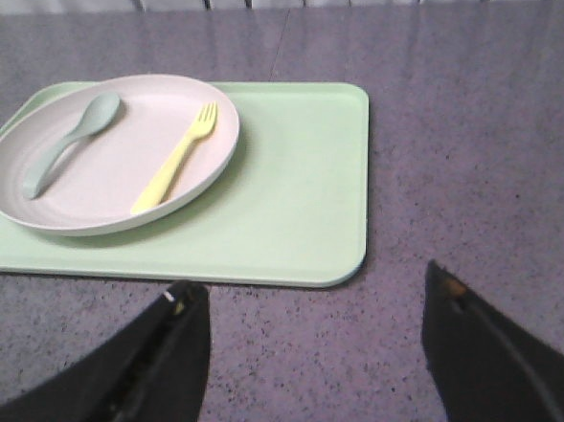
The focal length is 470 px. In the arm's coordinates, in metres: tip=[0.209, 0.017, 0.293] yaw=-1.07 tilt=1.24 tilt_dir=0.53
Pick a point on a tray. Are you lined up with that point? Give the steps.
Tray: pixel (298, 193)
Where the gripper would land if it went straight down: below the picture
Error right in the picture ~ -0.027 m
Error up in the picture ~ 0.236 m
Picture right, in the arm's axes = (cos(yaw), sin(yaw)) = (cos(-1.07), sin(-1.07)) = (0.480, -0.877)
Picture up, in the arm's axes = (-sin(yaw), cos(yaw)) = (0.877, 0.480)
Move = error right * picture right + error up * picture up = -0.027 * (0.480, -0.877) + 0.236 * (0.877, 0.480) = (0.194, 0.137) m
New position = tip + move = (0.209, 0.017) + (0.194, 0.137) = (0.403, 0.154) m
Length of the move = sqrt(0.194**2 + 0.137**2) = 0.237 m
Lined up (within 0.02 m)? 0.237 >= 0.02, so no
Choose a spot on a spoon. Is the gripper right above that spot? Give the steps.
Spoon: pixel (66, 141)
Where the gripper would land if it went straight down: below the picture
Error right in the picture ~ -0.251 m
Error up in the picture ~ 0.312 m
Picture right, in the arm's axes = (cos(yaw), sin(yaw)) = (cos(-1.07), sin(-1.07)) = (0.480, -0.877)
Picture up, in the arm's axes = (-sin(yaw), cos(yaw)) = (0.877, 0.480)
Move = error right * picture right + error up * picture up = -0.251 * (0.480, -0.877) + 0.312 * (0.877, 0.480) = (0.153, 0.370) m
New position = tip + move = (0.209, 0.017) + (0.153, 0.370) = (0.362, 0.387) m
Length of the move = sqrt(0.153**2 + 0.370**2) = 0.400 m
Lined up (within 0.02 m)? 0.400 >= 0.02, so no
